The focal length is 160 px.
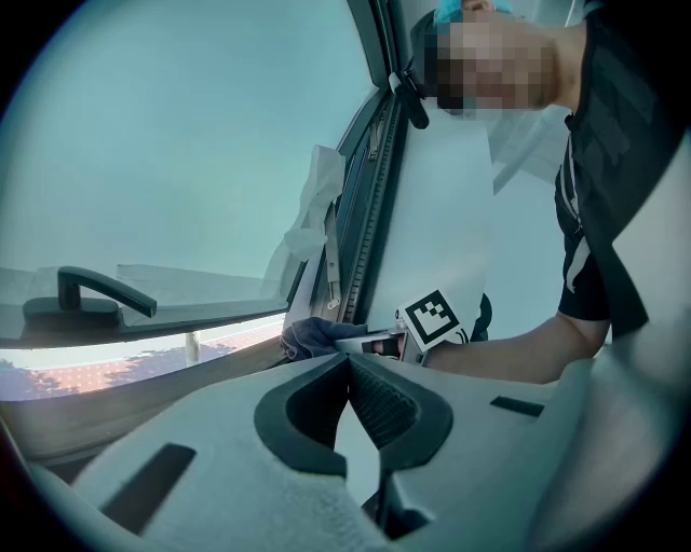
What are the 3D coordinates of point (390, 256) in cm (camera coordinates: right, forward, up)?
(11.5, 39.5, 4.8)

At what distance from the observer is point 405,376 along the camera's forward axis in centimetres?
7.3

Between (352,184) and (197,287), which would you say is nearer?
(197,287)

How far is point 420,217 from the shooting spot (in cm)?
37.4

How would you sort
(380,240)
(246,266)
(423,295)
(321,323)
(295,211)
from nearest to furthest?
1. (423,295)
2. (321,323)
3. (246,266)
4. (295,211)
5. (380,240)

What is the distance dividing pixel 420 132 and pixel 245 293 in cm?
65.9

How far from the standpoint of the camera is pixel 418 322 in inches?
7.50

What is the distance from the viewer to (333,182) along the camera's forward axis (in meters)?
0.332

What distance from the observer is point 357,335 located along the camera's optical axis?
0.837ft

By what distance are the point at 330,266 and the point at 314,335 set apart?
17.8 centimetres

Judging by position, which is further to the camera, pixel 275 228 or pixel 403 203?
pixel 403 203

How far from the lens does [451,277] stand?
337mm

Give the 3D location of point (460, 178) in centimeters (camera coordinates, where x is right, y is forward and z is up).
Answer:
(30.6, 33.8, 25.5)

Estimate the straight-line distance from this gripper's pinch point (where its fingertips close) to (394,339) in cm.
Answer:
12.2

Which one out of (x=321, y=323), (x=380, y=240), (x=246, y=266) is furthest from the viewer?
(x=380, y=240)

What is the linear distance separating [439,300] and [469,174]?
0.391m

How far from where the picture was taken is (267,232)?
30.3 cm

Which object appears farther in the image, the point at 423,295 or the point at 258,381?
the point at 423,295

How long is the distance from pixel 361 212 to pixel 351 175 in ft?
0.379

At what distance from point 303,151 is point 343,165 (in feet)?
0.354

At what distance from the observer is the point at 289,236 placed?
331 millimetres

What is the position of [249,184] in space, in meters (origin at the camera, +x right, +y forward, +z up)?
(-0.154, 0.227, 0.149)

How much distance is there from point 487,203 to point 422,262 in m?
0.234

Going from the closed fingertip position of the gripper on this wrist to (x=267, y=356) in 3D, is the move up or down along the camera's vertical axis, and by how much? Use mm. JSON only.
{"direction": "down", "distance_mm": 82}

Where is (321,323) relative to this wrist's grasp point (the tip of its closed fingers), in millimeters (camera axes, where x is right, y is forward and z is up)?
(-45, 149, -27)

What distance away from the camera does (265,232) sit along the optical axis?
299 mm

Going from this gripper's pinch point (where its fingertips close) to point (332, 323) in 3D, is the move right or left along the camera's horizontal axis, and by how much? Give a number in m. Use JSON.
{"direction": "left", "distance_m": 0.027}
